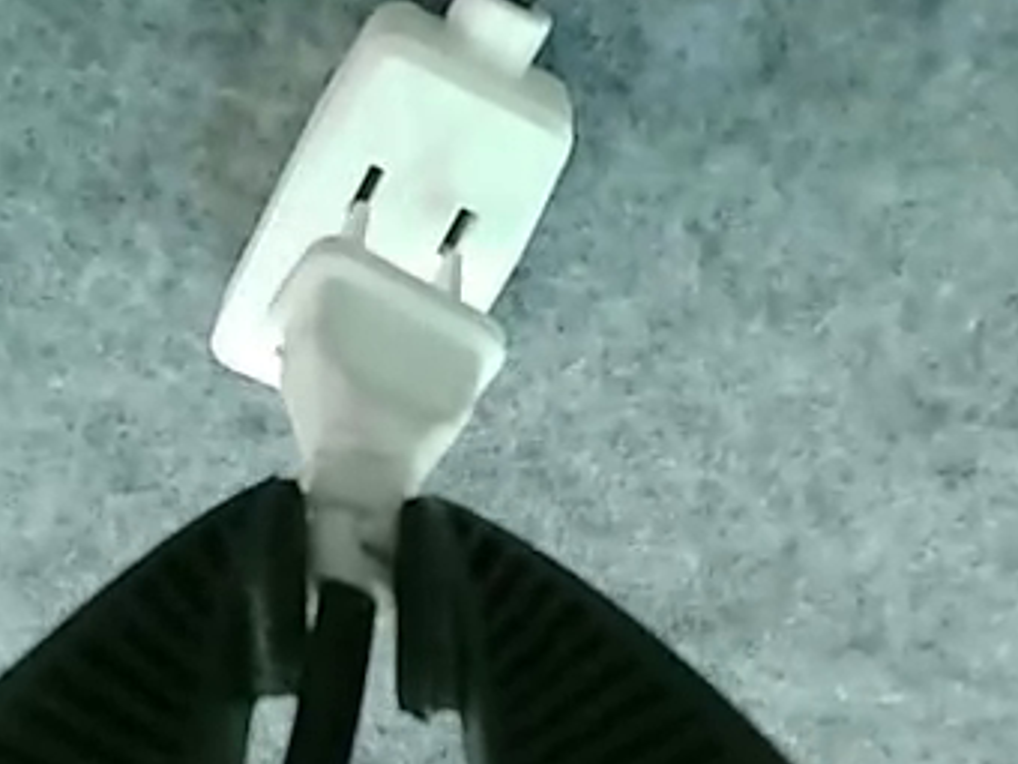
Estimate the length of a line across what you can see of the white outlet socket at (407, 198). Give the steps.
Actual size ≈ 2.9 cm
Edges: (298, 144), (518, 254)
Apparent size = sqrt((518 - 298)^2 + (254 - 144)^2) = 246 px
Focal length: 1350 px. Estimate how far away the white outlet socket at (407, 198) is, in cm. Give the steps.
Distance from the camera = focal length * actual size / apparent size = 1350 * 2.9 / 246 = 15.9 cm
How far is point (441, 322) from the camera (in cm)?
13.9
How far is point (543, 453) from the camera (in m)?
0.198
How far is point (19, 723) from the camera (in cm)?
9.2
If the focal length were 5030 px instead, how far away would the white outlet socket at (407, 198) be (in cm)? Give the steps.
Distance from the camera = focal length * actual size / apparent size = 5030 * 2.9 / 246 = 59.3 cm
